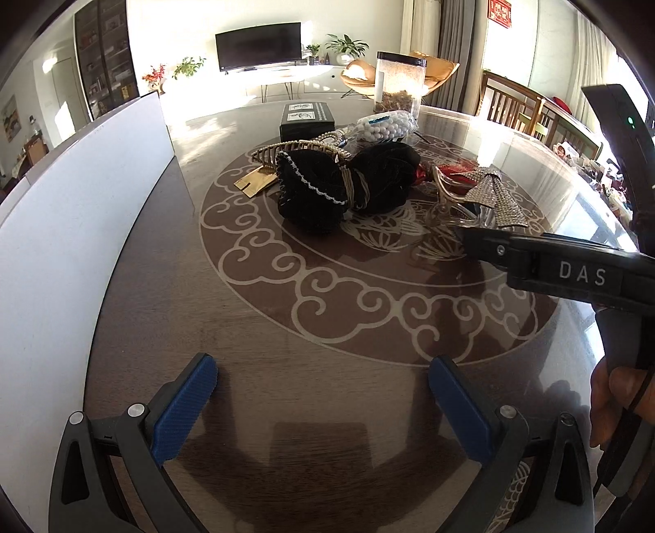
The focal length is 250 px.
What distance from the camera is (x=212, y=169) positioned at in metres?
0.23

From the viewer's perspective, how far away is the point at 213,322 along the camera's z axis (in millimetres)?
127

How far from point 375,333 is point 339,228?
7.9cm

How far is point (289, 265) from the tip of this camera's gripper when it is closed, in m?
0.05

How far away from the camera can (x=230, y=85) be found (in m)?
1.88

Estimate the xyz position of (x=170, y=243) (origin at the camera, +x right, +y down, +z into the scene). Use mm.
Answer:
(-113, -31, 163)

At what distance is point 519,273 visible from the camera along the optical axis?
0.09m

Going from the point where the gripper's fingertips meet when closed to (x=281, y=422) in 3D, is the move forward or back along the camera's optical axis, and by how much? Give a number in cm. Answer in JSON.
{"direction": "back", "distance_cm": 3.2}

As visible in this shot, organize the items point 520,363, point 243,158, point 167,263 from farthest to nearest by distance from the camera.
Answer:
point 243,158, point 167,263, point 520,363

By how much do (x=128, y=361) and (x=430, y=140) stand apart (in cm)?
40.2

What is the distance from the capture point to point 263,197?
0.19 meters

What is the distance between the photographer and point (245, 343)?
120 millimetres

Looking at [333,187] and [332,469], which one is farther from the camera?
[333,187]

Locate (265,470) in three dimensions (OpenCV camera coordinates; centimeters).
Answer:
(-2.4, 7.9, 8.5)

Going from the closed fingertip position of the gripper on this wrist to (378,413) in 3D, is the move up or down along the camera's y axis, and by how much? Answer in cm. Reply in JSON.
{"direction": "down", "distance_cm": 2.3}

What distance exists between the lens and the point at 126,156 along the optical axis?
0.16 m

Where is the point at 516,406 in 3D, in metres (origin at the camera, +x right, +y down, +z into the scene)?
(0.106, 0.066, 0.094)

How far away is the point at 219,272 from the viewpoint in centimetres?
14.7

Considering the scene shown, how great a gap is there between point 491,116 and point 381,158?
8.136ft

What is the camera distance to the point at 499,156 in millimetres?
289

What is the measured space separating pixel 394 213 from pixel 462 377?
133 millimetres

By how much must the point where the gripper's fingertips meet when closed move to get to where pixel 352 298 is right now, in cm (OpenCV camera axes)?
(1.7, -2.7, 0.6)

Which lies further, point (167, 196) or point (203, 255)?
point (167, 196)

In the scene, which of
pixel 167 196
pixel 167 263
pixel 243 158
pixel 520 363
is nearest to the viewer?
pixel 520 363

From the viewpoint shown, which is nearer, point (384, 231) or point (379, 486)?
point (379, 486)

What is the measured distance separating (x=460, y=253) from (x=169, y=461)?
0.21 meters

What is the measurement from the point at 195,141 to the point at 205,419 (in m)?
0.36
